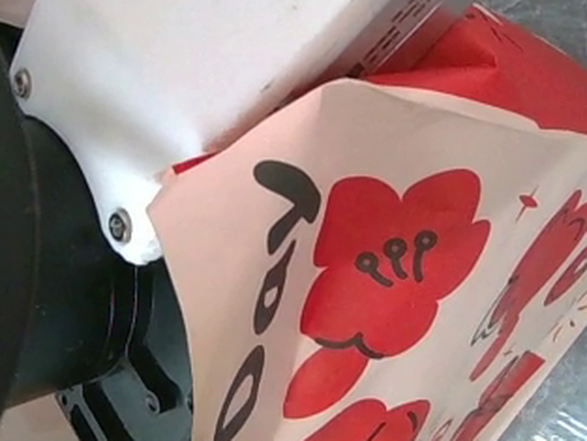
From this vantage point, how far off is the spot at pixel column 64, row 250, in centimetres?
12.1
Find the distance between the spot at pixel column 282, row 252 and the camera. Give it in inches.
4.5
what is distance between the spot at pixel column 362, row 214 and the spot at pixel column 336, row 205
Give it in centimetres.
0.8
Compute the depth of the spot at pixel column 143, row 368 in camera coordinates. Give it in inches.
5.5
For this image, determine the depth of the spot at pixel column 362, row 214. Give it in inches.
5.0
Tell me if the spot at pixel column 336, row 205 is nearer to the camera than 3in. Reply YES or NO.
NO.
